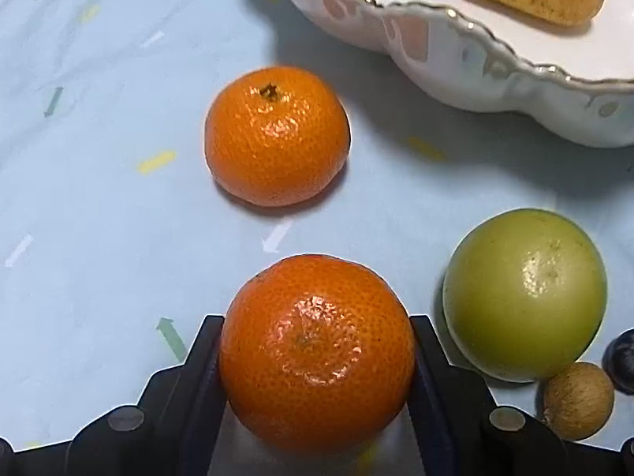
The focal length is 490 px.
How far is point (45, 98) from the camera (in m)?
0.191
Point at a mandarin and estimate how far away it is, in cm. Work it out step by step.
Location: (318, 343)
Opposite edges: (219, 354), (414, 354)
Size in pixels = 414 - 219 = 195 px
Physical size ≈ 4.0 cm
Depth = focal length * physical size / size in pixels = 490 * 4.0 / 195 = 10.1 cm
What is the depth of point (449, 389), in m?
0.082
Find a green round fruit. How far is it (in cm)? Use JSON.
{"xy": [524, 282], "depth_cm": 10.8}
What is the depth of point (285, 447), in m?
0.093
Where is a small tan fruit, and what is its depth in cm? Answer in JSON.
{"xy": [581, 393], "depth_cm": 11.3}
